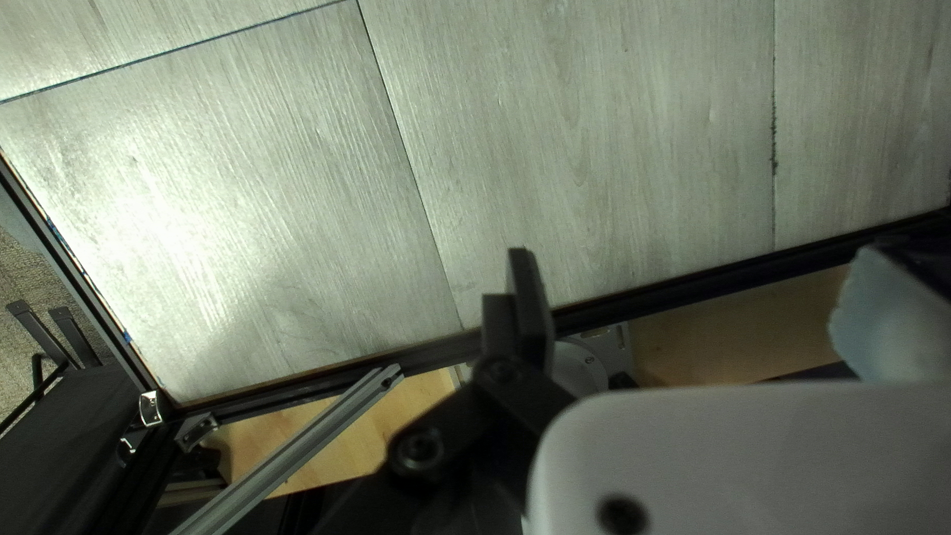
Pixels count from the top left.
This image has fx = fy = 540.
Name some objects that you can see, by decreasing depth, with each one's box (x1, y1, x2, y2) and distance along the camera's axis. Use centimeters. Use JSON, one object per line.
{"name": "light wooden board", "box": [203, 369, 455, 497], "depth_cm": 59.5}
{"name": "light wooden board", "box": [630, 266, 848, 386], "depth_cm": 55.2}
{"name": "light wooden board", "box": [0, 1, 460, 401], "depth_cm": 45.3}
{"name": "light wooden board", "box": [361, 0, 773, 326], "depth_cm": 45.0}
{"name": "light wooden board", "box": [776, 0, 951, 248], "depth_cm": 44.1}

